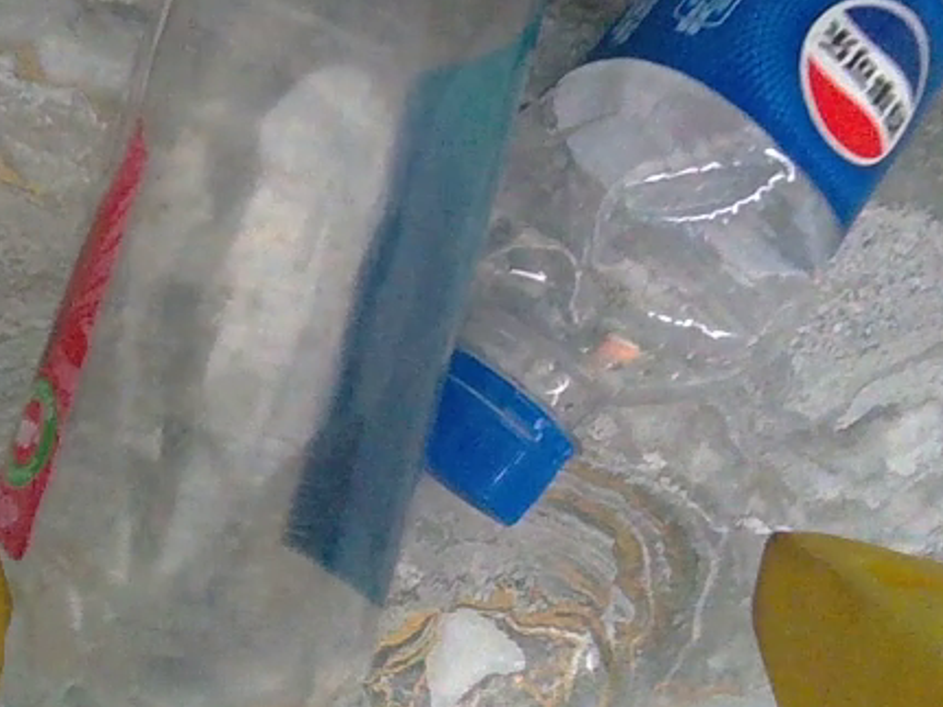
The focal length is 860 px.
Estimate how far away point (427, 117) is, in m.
0.119
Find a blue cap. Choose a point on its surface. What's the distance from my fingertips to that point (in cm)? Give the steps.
Where the fingertips would meet: at (377, 587), depth ~ 9.3 cm
Blue cap: at (497, 436), depth ~ 13.5 cm
Forward = object depth - fingertip depth = 13.5 - 9.3 = 4.2 cm
Right of the fingertips ~ 1.9 cm
Down from the fingertips ~ -0.8 cm
Distance = sqrt(forward**2 + right**2 + down**2) = sqrt(4.2**2 + 1.9**2 + (-0.8)**2) = 4.7 cm
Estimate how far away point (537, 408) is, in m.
0.136
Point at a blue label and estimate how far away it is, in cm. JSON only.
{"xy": [749, 108], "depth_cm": 13.2}
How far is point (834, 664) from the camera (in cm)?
7.8
